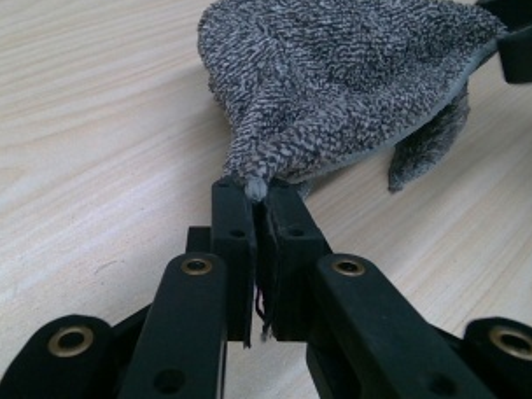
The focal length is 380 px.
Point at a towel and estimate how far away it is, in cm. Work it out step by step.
Position in the image: (342, 58)
Edge pixels: (214, 93), (470, 74)
Size in the image = sqrt((470 - 214)^2 + (93 - 74)^2) = 257 px
Physical size ≈ 11.0 cm
Distance from the camera = focal length * physical size / size in the image = 380 * 11.0 / 257 = 16.3 cm
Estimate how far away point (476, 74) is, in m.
0.27
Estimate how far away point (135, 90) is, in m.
0.21
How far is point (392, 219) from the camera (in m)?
0.18
